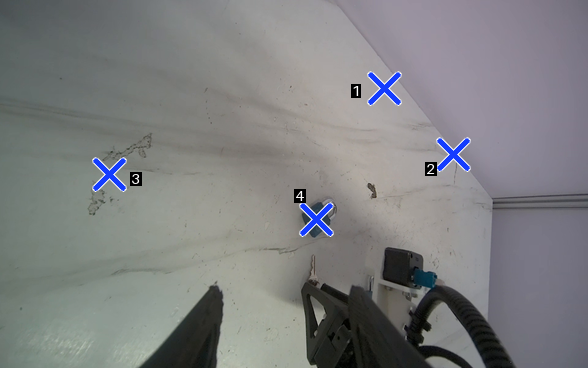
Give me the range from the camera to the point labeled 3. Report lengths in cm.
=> around 20.2cm
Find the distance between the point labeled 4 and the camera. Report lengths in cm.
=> around 30.5cm
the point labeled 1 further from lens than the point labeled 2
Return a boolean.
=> false
